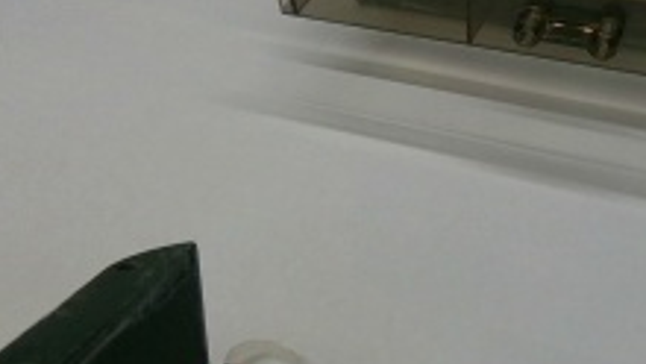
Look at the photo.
* **the spot at pixel (374,283) or the spot at pixel (177,113) farther away:** The spot at pixel (177,113)
* **spatial distance the spot at pixel (374,283) to the spot at pixel (110,7):** 24 cm
* **the spot at pixel (568,297) compared to the spot at pixel (110,7), nearer:** The spot at pixel (568,297)
* **the spot at pixel (209,107) distance to camera:** 28 cm
* **the spot at pixel (600,101)/the spot at pixel (521,30) farther from lens:** The spot at pixel (600,101)
